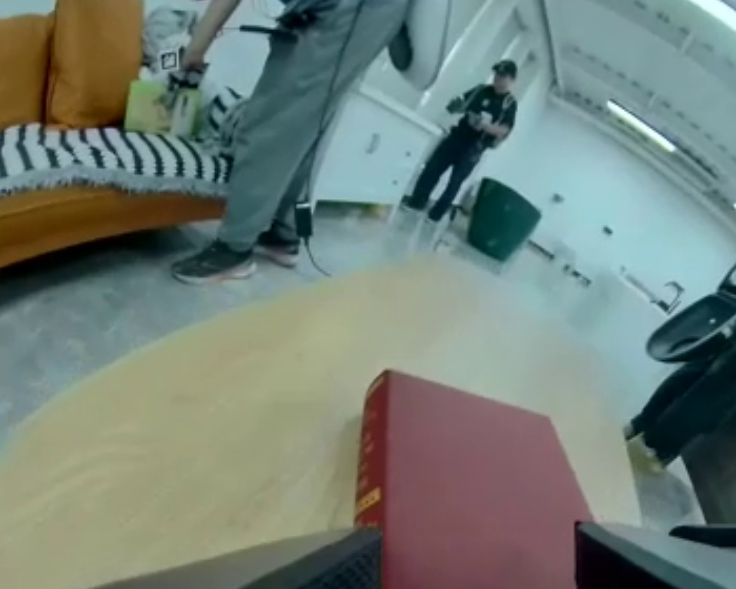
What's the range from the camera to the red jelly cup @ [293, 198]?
I can't answer that: there isn't a red jelly cup in the photo.
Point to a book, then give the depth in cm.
[465, 522], 13.3 cm
